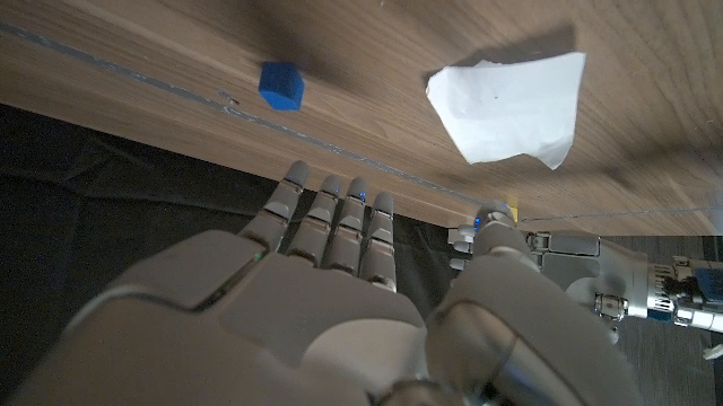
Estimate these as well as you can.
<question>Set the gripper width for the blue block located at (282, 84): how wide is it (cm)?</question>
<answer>3.6 cm</answer>
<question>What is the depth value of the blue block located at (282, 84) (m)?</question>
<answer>Approximately 0.198 m.</answer>
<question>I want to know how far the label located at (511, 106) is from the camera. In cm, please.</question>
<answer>The label located at (511, 106) sits about 20.4 cm away.</answer>
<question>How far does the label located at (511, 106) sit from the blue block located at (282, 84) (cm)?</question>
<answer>Looks like 18.4 cm.</answer>
